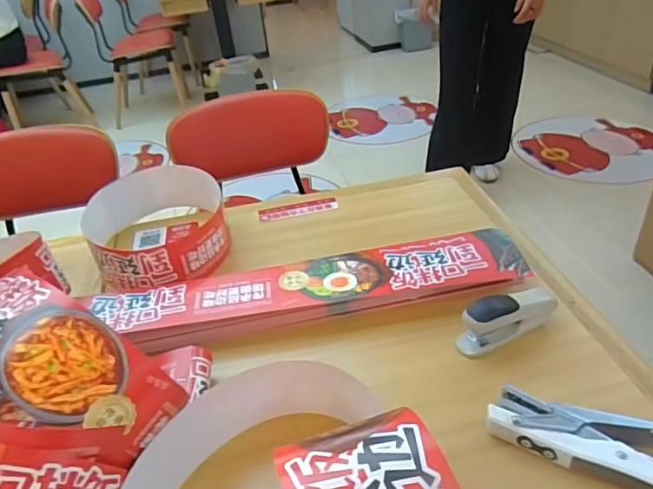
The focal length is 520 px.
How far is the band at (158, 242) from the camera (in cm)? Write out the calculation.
Opposite edges: (81, 232), (222, 197)
True size ≈ 21.7 cm
Size in pixels = sqrt((222 - 81)^2 + (232 - 197)^2) = 145 px
Depth = focal length * true size / size in pixels = 520 * 21.7 / 145 = 77.8 cm
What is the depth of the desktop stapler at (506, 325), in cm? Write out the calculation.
Opposite edges: (456, 347), (553, 296)
True size ≈ 12.4 cm
Size in pixels = sqrt((553 - 456)^2 + (347 - 296)^2) = 110 px
Depth = focal length * true size / size in pixels = 520 * 12.4 / 110 = 58.6 cm
